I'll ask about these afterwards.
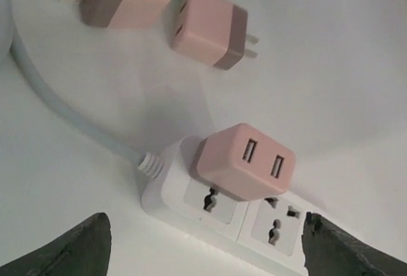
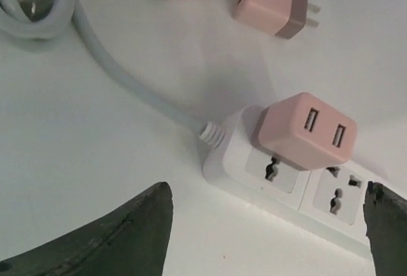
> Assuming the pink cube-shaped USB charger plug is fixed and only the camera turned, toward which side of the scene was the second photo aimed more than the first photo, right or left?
left
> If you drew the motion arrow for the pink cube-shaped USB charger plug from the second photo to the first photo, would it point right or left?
left
